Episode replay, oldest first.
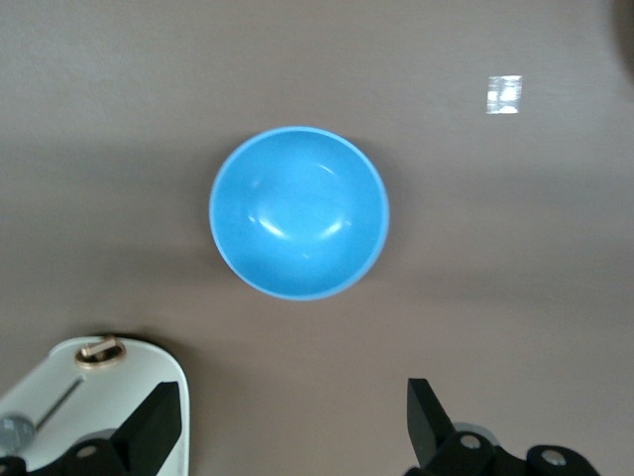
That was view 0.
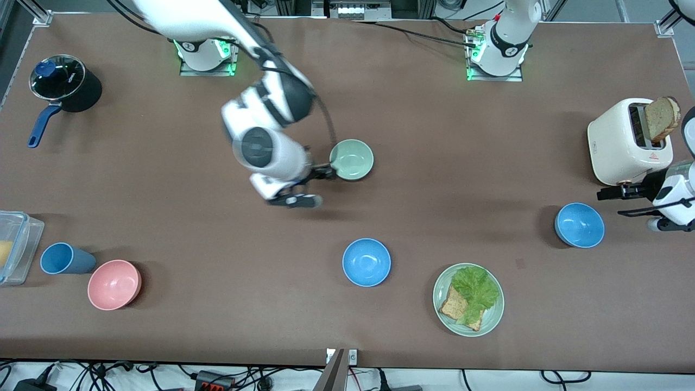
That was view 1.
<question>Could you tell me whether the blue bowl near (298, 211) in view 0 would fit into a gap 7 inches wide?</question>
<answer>yes</answer>
